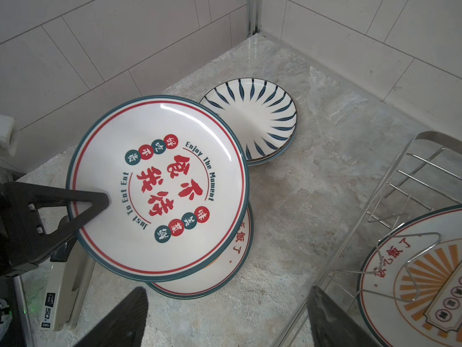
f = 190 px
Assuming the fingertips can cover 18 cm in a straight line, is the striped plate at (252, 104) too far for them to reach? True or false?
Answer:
True.
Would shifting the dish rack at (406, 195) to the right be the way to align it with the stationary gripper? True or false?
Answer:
False.
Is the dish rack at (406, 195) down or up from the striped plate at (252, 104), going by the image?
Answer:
Down.
